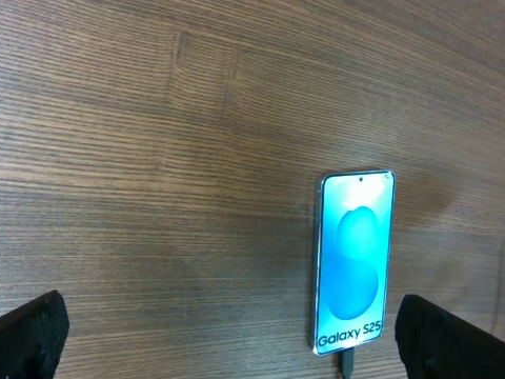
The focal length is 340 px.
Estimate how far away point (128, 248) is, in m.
0.204
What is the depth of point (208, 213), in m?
0.221
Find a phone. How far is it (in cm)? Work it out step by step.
Position in the image: (355, 203)
Endpoints: (348, 348), (357, 171)
Span in the image = √((357 - 348)² + (348 - 171)²) = 177 px
True span ≈ 14.6 cm
Distance from the camera = focal length × true span / span in the image = 340 × 14.6 / 177 = 28.0 cm
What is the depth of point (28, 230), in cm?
18.1
